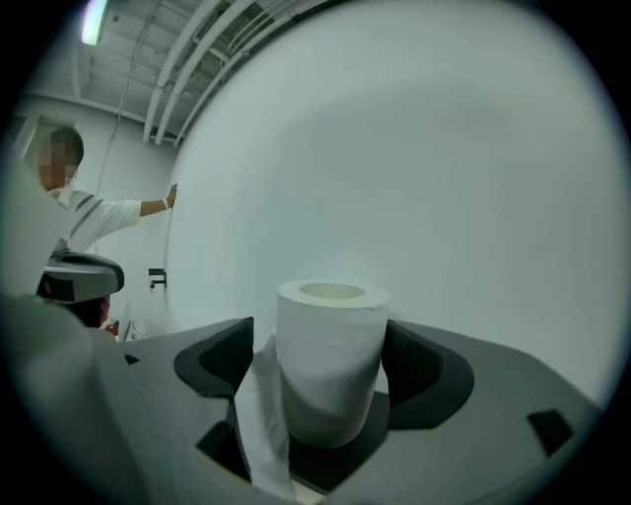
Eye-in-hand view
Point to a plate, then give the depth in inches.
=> no plate in view
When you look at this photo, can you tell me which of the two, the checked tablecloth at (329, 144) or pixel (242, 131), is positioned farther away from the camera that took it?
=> no checked tablecloth in this image
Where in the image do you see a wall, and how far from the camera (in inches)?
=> (445, 178), 3.3in
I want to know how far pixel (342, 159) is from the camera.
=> approx. 5.1in
